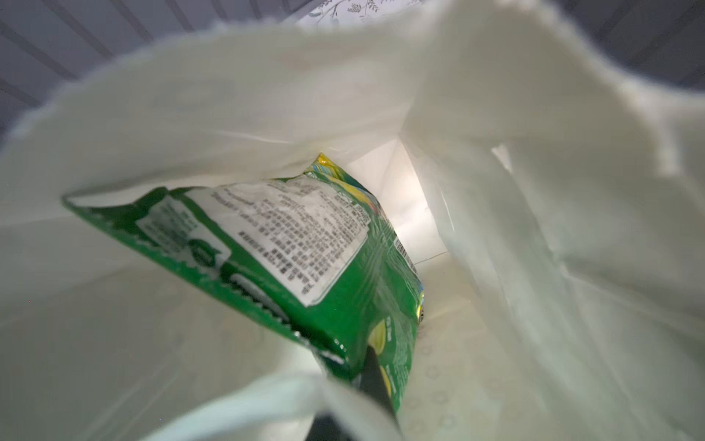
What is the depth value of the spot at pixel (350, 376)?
It's 3.1 inches away.

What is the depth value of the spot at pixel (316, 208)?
It's 3.7 inches away.

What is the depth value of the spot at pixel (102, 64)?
It's 14.0 inches away.

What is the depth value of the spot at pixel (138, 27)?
It's 13.9 inches away.

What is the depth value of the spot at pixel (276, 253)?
It's 3.0 inches away.

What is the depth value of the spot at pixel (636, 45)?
It's 12.8 inches away.

